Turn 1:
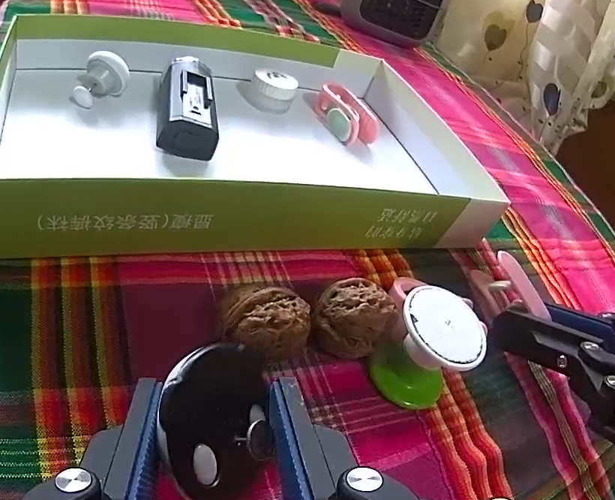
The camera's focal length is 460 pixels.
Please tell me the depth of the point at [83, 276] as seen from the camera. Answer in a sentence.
The point at [83, 276] has a depth from the camera of 14.3 centimetres.
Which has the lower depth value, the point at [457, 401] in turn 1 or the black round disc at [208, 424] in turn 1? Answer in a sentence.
Checking the point at [457, 401] in turn 1 against the black round disc at [208, 424] in turn 1, the one with less depth is the black round disc at [208, 424] in turn 1.
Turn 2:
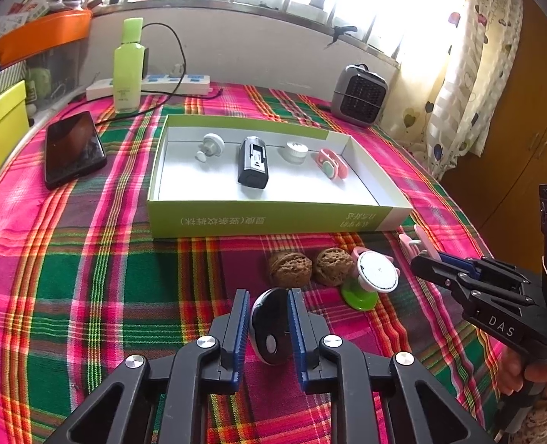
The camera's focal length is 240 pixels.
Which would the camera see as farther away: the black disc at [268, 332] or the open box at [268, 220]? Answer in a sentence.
Ranking the black disc at [268, 332] and the open box at [268, 220] by depth, the farther comes out as the open box.
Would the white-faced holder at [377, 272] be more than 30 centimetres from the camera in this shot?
No
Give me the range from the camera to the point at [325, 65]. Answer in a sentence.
Looking through the camera, the point at [325, 65] is about 58.7 centimetres away.
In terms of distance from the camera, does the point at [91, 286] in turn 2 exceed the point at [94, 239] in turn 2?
No
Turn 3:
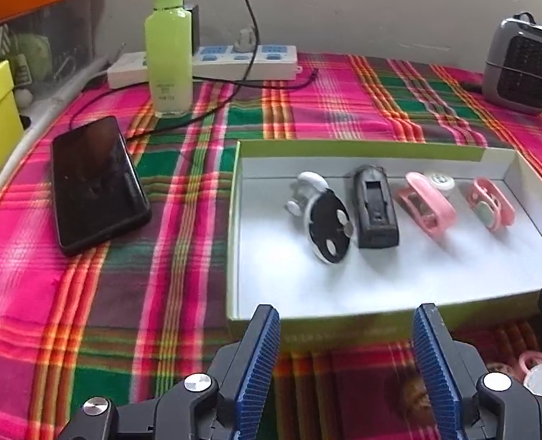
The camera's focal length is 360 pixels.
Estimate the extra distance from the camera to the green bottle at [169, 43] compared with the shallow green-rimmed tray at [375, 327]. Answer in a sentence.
Seen from the camera, the green bottle at [169, 43] lies further off than the shallow green-rimmed tray at [375, 327] by about 14.5 centimetres.
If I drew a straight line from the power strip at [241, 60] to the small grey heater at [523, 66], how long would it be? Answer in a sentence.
The real-world distance between the power strip at [241, 60] and the small grey heater at [523, 66] is approximately 37.8 centimetres.
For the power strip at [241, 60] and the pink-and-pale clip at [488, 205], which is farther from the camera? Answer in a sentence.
Between the pink-and-pale clip at [488, 205] and the power strip at [241, 60], the one that lies farther from the camera is the power strip.
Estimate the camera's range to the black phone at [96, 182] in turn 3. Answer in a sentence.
The camera is separated from the black phone at [96, 182] in turn 3 by 26.4 centimetres.
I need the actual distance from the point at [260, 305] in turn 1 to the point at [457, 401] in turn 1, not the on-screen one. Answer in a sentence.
The point at [260, 305] in turn 1 and the point at [457, 401] in turn 1 sit about 9.3 centimetres from each other.
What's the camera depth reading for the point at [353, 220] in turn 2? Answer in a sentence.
From the look of it, the point at [353, 220] in turn 2 is 20.1 centimetres from the camera.
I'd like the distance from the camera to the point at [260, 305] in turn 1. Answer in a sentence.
Relative to the camera, the point at [260, 305] in turn 1 sits at a depth of 13.8 centimetres.
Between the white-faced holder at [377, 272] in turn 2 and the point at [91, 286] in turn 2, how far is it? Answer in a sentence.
A string stretched from the point at [91, 286] in turn 2 to the white-faced holder at [377, 272] in turn 2 would measure 19.2 centimetres.
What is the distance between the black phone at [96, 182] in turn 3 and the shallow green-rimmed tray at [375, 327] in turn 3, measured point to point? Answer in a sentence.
The real-world distance between the black phone at [96, 182] in turn 3 and the shallow green-rimmed tray at [375, 327] in turn 3 is approximately 23.2 centimetres.
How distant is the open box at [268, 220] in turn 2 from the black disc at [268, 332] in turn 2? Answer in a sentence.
A string stretched from the black disc at [268, 332] in turn 2 to the open box at [268, 220] in turn 2 would measure 8.4 centimetres.
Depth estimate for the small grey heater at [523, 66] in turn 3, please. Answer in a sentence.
Seen from the camera, the small grey heater at [523, 66] in turn 3 lies at a depth of 36.3 centimetres.
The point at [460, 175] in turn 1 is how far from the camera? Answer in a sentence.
The distance from the camera to the point at [460, 175] in turn 1 is 25.9 centimetres.
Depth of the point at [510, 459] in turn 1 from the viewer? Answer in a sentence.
Relative to the camera, the point at [510, 459] in turn 1 sits at a depth of 16.3 centimetres.
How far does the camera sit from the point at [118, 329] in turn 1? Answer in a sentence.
The distance from the camera to the point at [118, 329] in turn 1 is 13.7 centimetres.
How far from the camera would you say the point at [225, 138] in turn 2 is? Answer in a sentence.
The depth of the point at [225, 138] in turn 2 is 26.4 centimetres.
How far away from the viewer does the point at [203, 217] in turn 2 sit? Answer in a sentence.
The point at [203, 217] in turn 2 has a depth from the camera of 15.2 centimetres.
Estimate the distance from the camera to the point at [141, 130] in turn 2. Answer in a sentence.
The point at [141, 130] in turn 2 lies at roughly 25.4 centimetres from the camera.
